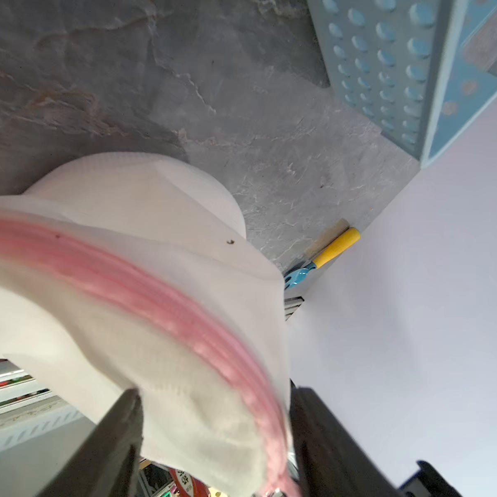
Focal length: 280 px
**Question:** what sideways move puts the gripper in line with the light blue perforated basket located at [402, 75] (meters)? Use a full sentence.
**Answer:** Seen from the wrist camera, the light blue perforated basket located at [402, 75] is offset from the fingertips by 0.086m to the right.

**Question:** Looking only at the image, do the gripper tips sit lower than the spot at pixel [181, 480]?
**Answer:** No.

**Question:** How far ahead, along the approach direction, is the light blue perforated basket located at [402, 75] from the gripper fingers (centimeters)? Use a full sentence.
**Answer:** The axial distance from the jaws to the light blue perforated basket located at [402, 75] is 8.4cm.

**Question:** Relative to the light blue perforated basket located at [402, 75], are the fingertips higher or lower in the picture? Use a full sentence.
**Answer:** In the picture, the fingertips appear lower than the light blue perforated basket located at [402, 75].

